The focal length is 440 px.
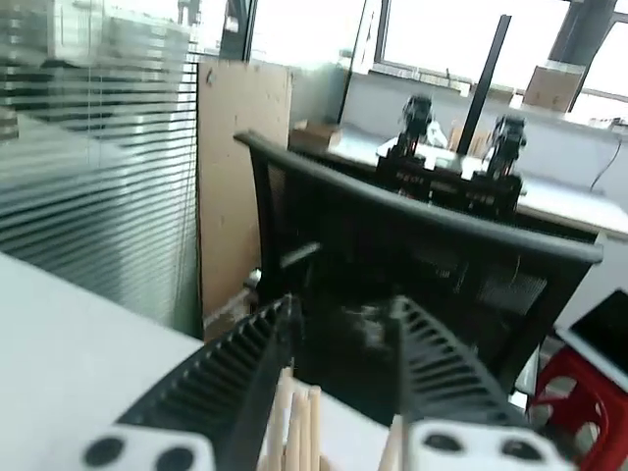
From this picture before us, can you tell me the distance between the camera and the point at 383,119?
2026 mm

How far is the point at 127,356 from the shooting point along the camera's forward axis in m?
0.443

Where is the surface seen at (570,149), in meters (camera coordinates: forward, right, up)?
(1.726, 0.960, 0.334)

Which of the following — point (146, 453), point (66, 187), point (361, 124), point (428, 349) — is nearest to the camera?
point (146, 453)

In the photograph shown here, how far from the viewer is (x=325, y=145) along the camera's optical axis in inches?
61.38

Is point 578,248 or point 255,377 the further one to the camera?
point 578,248

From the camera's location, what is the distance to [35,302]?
0.490 m

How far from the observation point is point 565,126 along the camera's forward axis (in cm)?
170.5

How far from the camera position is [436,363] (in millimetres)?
99

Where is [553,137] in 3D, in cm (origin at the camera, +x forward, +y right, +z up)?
(173.3, 89.9, 38.1)

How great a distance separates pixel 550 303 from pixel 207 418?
505 mm

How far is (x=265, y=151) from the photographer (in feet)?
1.918

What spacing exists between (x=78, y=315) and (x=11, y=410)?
134mm

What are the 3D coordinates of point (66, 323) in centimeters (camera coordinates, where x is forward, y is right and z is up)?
(46.9, -27.1, -9.3)

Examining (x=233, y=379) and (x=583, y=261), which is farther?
(x=583, y=261)

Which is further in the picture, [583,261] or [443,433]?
[583,261]

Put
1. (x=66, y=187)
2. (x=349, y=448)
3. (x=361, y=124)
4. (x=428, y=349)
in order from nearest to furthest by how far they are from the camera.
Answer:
1. (x=428, y=349)
2. (x=349, y=448)
3. (x=66, y=187)
4. (x=361, y=124)

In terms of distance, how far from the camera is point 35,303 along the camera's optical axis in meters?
0.489

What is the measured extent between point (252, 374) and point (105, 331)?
1.426 feet

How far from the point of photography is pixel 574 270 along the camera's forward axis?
0.465m

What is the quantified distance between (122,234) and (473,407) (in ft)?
3.372

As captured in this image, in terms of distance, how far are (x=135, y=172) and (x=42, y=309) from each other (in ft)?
1.814

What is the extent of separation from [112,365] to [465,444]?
1.415 feet
